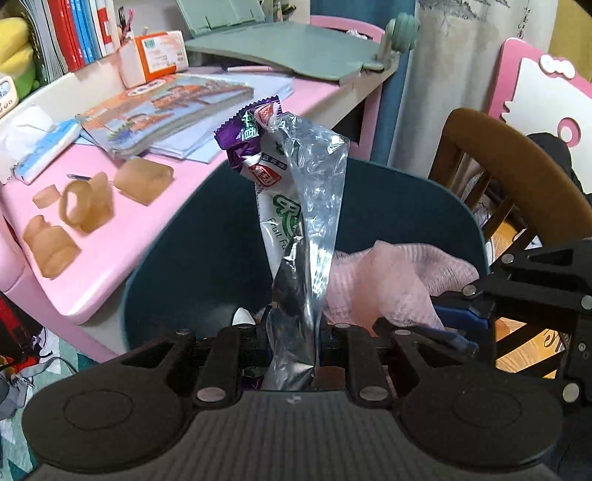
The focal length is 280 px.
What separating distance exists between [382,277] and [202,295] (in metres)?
0.16

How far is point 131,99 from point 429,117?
1.00 metres

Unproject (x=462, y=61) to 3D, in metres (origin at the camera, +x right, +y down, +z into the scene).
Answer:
(0.602, -0.658, 0.677)

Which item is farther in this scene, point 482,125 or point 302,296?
point 482,125

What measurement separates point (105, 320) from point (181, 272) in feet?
0.24

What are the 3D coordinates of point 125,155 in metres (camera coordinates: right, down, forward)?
(-0.156, -0.085, 0.215)

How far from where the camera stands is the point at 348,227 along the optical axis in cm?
29.2

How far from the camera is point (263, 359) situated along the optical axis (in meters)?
0.09

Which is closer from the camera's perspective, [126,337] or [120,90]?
[126,337]

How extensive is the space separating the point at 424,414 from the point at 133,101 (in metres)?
0.44

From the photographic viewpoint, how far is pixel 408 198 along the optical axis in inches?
9.37

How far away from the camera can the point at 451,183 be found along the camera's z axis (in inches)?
15.31

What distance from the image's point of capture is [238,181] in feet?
0.78

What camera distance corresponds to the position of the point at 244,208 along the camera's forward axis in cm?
25.8

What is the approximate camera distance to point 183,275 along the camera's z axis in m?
0.20

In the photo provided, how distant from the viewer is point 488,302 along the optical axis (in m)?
0.10

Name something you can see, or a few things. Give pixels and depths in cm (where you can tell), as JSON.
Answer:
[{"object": "net", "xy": [389, 281]}, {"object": "wooden chair", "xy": [518, 177], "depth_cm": 24.7}, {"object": "green book stand", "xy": [289, 48], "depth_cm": 43.6}, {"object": "dark teal bin", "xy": [177, 266], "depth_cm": 18.9}, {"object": "pink desk", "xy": [122, 229], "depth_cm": 17.5}, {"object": "tissue pack", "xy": [48, 147]}]

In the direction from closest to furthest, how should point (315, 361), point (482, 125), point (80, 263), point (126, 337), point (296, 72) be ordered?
point (315, 361), point (126, 337), point (80, 263), point (482, 125), point (296, 72)
